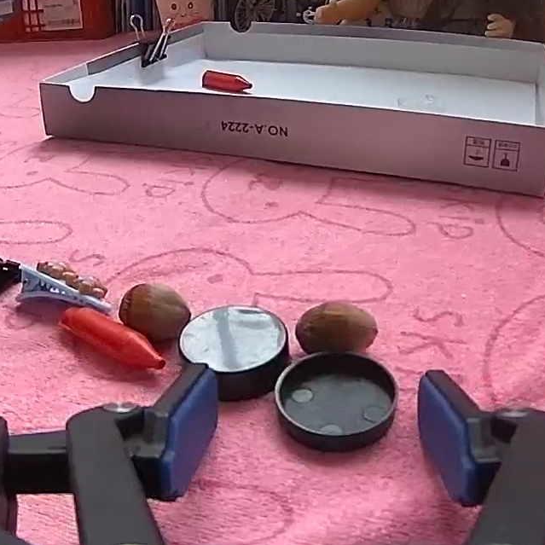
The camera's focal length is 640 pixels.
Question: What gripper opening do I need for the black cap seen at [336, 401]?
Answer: 0.03 meters

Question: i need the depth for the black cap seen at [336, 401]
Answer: 0.17 meters

